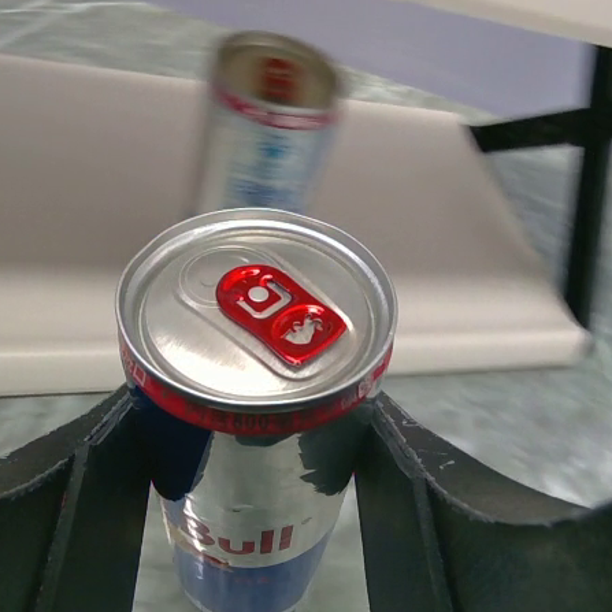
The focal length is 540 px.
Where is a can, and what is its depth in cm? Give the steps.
Position in the image: (273, 88)
Endpoints: (205, 120), (331, 140)
Span in pixels = sqrt((331 - 205)^2 + (140 - 120)^2) = 128 px
Real span: about 4.8 cm
Distance from the camera = focal length * real span / span in pixels = 540 * 4.8 / 128 = 20.2 cm
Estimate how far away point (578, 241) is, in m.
0.36
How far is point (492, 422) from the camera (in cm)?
33.2
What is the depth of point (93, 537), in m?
0.09
